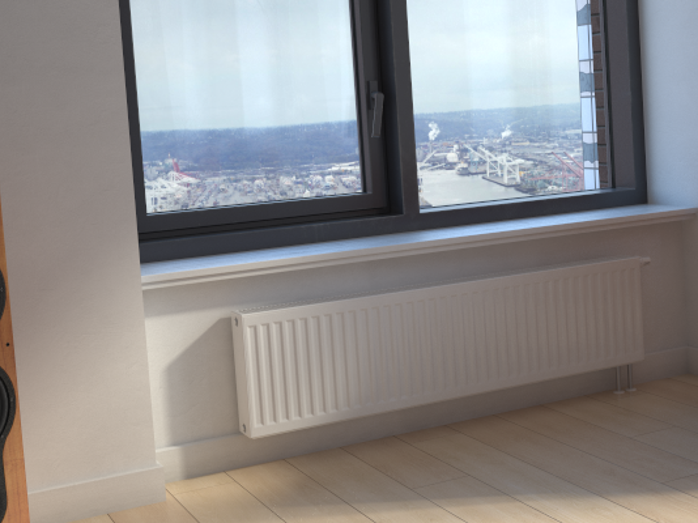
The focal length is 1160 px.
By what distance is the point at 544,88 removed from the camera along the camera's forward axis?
4127 millimetres

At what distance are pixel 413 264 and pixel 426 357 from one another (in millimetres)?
294

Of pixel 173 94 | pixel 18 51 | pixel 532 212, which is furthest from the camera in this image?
pixel 532 212

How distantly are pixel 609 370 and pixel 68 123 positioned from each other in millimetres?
1992

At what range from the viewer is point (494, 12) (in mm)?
4019

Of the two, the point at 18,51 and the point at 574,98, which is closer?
the point at 18,51

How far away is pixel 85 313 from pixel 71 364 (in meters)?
0.13

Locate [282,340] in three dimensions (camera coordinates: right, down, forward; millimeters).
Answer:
(-186, 224, 3362)

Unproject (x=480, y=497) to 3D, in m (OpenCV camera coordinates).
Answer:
(0.34, 0.61, 3.01)

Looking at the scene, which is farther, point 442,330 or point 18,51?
point 442,330

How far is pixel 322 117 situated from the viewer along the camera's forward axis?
380cm

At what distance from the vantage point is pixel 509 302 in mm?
3656

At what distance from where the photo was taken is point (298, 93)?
12.3 ft

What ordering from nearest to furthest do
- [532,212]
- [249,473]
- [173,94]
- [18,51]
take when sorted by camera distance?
[18,51] < [249,473] < [173,94] < [532,212]

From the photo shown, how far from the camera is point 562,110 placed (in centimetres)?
417

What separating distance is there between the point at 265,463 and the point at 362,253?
0.67 metres

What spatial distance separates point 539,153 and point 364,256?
100 centimetres

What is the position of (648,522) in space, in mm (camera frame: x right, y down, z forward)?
(709, 617, 2730)

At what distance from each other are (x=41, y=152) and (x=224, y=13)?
0.89m

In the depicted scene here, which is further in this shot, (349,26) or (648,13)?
(648,13)

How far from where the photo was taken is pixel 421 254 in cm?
364

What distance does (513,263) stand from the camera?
377 cm

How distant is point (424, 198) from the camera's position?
3974 mm
